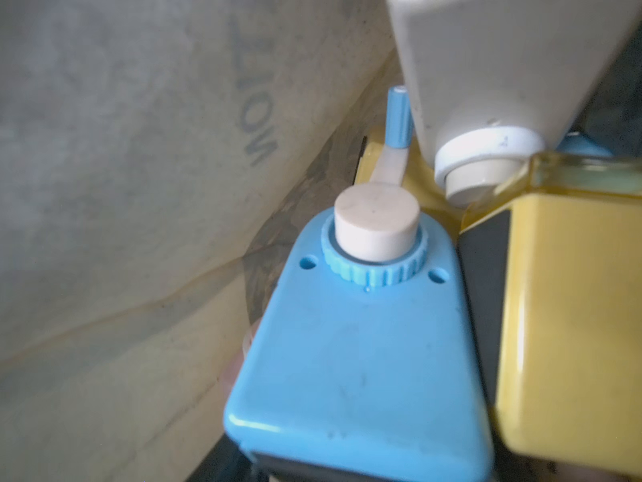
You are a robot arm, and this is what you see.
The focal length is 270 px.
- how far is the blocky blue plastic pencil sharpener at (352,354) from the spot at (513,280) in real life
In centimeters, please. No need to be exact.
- about 4cm
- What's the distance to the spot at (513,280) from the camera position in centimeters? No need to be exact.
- about 6cm
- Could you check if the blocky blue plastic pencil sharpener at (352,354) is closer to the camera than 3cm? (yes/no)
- no
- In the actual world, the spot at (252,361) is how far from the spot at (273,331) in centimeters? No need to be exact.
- about 1cm
